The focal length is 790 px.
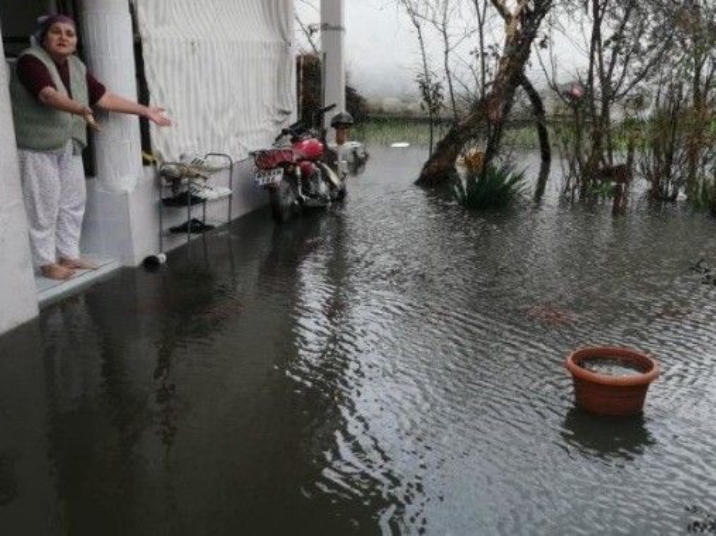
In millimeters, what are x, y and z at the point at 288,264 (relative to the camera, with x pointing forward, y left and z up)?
(6382, 562, 29)

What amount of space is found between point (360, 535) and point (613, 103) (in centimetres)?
716

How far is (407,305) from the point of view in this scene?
5233mm

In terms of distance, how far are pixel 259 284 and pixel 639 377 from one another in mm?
3059

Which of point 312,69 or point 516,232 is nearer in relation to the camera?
point 516,232

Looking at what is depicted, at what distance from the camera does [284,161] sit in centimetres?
785

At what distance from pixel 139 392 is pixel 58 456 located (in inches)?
26.3

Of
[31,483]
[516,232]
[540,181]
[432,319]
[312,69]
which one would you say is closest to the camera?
[31,483]

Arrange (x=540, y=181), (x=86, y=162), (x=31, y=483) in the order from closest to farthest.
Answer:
(x=31, y=483) < (x=86, y=162) < (x=540, y=181)

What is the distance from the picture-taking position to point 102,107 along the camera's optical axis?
5.47 meters

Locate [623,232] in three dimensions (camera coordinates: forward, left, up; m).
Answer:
(7.49, -2.49, 0.34)

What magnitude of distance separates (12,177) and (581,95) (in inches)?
248

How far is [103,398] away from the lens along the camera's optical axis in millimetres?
3743

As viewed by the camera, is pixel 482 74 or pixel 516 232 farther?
pixel 482 74

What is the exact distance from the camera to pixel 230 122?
7.80m

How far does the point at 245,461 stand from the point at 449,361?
147cm

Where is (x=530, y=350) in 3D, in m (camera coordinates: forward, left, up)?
(4.45, -0.96, -0.46)

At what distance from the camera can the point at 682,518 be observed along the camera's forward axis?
9.21 ft

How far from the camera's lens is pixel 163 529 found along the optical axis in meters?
2.70

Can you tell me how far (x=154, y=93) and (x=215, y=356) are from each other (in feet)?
9.47

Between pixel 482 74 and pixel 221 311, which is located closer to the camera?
pixel 221 311

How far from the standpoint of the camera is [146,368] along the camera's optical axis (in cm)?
412

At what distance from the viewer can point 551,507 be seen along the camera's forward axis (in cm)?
286
